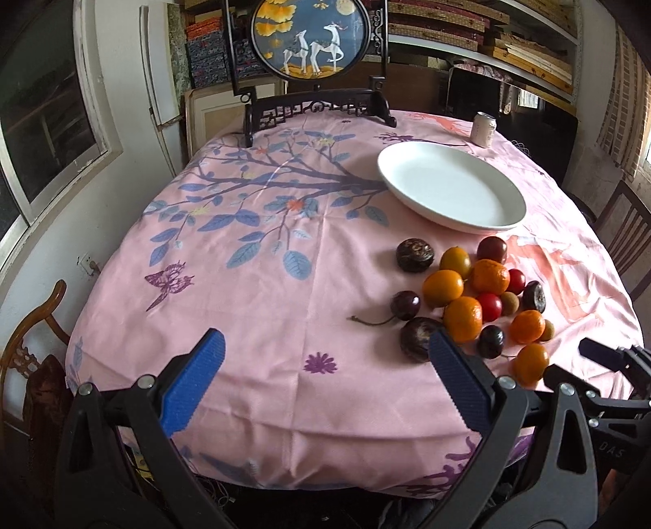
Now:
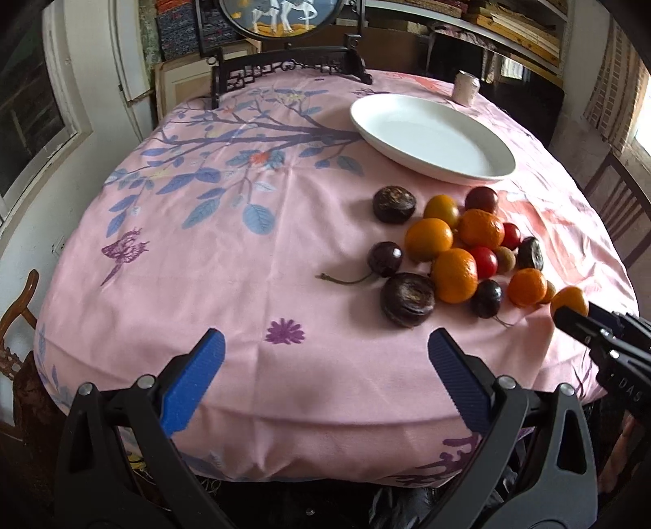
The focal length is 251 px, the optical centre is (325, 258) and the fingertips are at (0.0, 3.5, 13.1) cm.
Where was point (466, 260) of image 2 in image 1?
[472, 307]
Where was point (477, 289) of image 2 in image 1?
[482, 333]
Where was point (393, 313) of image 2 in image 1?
[410, 350]
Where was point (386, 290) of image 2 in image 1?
[405, 331]
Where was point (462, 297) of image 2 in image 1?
[469, 338]
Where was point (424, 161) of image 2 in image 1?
[443, 215]
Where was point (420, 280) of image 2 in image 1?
[434, 323]
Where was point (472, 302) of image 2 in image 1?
[478, 344]
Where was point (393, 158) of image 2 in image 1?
[415, 210]
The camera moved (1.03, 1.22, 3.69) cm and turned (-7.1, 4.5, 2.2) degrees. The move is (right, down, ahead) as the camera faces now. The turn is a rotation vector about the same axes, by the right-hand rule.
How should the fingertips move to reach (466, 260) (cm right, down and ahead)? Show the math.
In image 1: (472, 307)
Lens distortion: too large to triangulate
Estimated depth ≈ 16.0 cm
Right of the camera ≈ 10.1 cm
Down from the camera ≈ 0.2 cm
From the fingertips = (right, down, depth) − fingertips = (10.1, 0.2, 16.0) − (0.0, 3.5, 13.1) = (10.1, -3.3, 2.9) cm
Between the fingers? no
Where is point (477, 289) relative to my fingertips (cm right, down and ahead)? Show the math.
In image 1: (482, 333)
Lens distortion: too large to triangulate
Estimated depth ≈ 16.3 cm
Right of the camera ≈ 11.5 cm
Down from the camera ≈ 2.4 cm
From the fingertips = (right, down, depth) − fingertips = (11.5, 2.4, 16.3) − (0.0, 3.5, 13.1) = (11.5, -1.1, 3.2) cm
Between the fingers? no
